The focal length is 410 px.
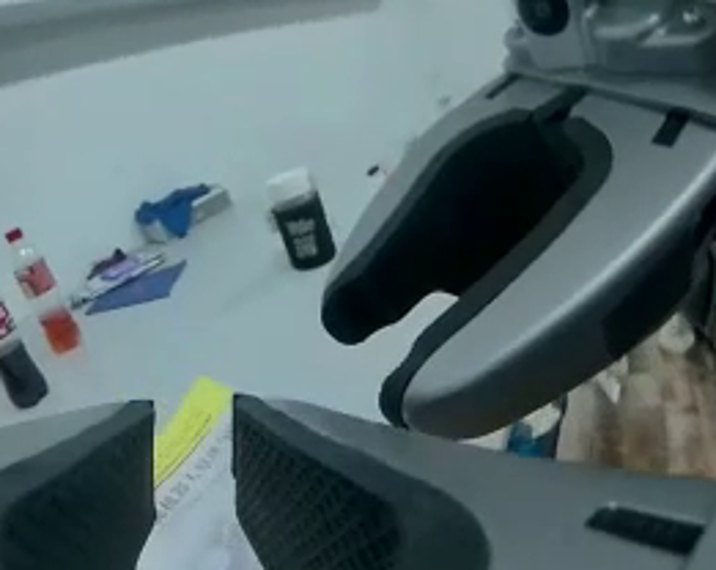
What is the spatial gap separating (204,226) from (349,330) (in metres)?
1.210

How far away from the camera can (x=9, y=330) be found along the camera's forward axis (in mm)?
490

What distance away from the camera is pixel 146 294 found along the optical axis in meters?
0.877

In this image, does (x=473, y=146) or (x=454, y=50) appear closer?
(x=473, y=146)

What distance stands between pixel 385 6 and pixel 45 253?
3.475 meters

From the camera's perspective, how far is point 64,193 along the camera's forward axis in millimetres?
981

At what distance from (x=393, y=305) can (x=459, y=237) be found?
38 mm

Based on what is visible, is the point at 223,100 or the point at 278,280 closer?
the point at 278,280

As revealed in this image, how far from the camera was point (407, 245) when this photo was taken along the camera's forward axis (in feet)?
0.538

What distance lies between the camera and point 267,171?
6.055 ft

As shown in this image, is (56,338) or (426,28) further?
(426,28)

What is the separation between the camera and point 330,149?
7.683ft

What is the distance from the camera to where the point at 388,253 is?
160 millimetres

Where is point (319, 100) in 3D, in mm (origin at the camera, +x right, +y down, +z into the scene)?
(-167, -1047, 2257)

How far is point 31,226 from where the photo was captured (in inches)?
35.33

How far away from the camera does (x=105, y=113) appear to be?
1.082 m

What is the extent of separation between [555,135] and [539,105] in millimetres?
13

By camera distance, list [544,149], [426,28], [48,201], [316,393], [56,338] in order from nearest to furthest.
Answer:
[544,149] → [316,393] → [56,338] → [48,201] → [426,28]

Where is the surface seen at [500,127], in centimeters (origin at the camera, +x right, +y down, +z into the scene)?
(5.7, -5.7, 16.0)

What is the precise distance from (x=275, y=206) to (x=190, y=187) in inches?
30.12

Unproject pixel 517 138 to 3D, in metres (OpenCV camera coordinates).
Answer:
(0.064, -0.053, 0.162)

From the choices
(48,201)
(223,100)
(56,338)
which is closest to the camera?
(56,338)

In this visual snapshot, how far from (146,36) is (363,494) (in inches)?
64.86
